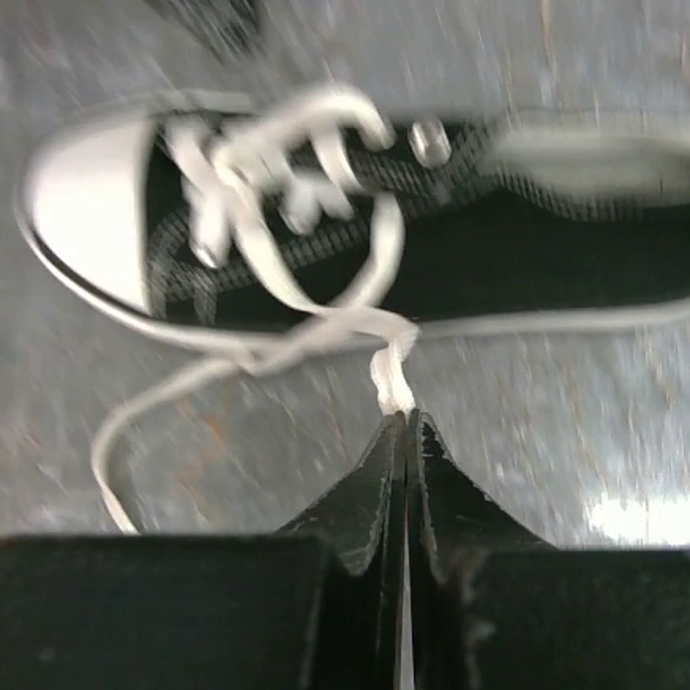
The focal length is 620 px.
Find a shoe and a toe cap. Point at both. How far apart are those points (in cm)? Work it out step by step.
Shoe: pixel (207, 218), depth: about 19.9 cm
Toe cap: pixel (84, 183), depth: about 21.1 cm
Gap across the image: about 4.9 cm
Depth gap = 21.1 - 19.9 = 1.2 cm
Total distance = sqrt(gap across the image^2 + depth gap^2) = sqrt(4.9^2 + 1.2^2) = 5.0 cm
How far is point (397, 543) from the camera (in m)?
0.076
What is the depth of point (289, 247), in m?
0.208
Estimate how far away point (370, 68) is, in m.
0.245
